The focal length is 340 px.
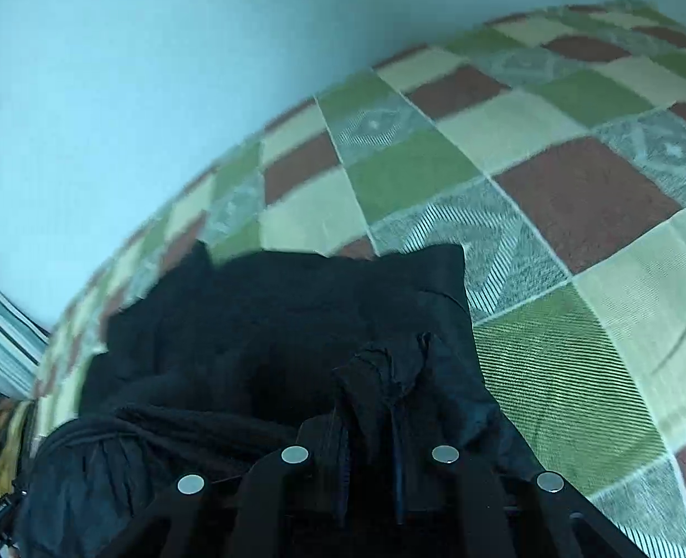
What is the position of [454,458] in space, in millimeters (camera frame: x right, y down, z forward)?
(26, 43, 71)

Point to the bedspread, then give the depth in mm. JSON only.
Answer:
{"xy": [615, 199], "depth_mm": 167}

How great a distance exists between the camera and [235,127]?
22.39 inches

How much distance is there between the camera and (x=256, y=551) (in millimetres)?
44

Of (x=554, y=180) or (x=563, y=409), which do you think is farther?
(x=554, y=180)

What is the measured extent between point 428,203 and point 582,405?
0.586ft

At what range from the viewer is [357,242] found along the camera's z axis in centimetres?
26.4

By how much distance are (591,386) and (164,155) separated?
0.73 meters

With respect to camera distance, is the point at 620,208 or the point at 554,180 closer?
the point at 620,208

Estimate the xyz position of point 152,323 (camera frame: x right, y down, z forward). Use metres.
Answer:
(-0.208, 0.044, 0.327)

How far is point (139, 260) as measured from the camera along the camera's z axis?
20.83 inches

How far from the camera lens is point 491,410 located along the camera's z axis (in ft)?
0.37

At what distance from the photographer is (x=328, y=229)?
0.29 metres

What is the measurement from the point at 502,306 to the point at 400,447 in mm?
124

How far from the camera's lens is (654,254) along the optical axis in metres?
0.14

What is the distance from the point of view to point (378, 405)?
0.10 meters

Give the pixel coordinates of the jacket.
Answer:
(267, 321)

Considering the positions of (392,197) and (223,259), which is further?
(223,259)

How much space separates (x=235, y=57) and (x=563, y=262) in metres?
0.58
